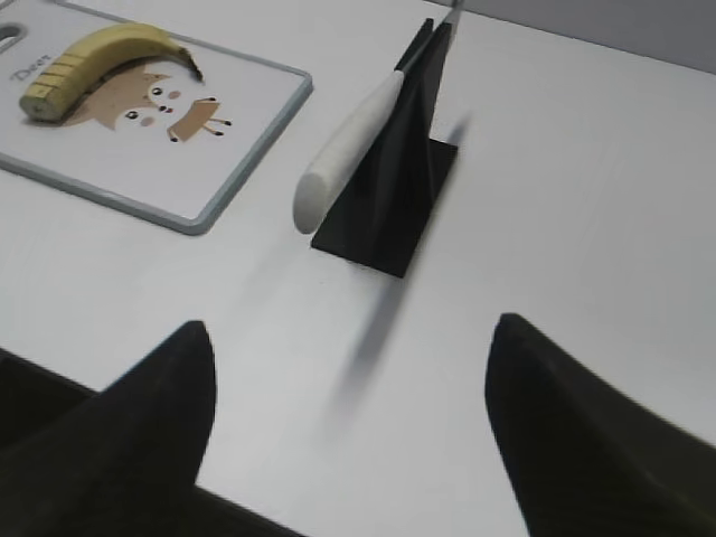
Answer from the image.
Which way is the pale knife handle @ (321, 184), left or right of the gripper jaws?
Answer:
left
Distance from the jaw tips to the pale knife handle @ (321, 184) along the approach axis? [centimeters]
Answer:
16.5
